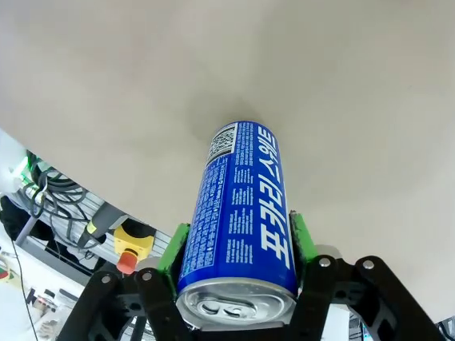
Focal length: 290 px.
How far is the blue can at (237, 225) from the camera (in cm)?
12.9
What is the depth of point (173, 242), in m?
0.124
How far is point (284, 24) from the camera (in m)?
0.163
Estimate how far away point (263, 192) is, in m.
0.133
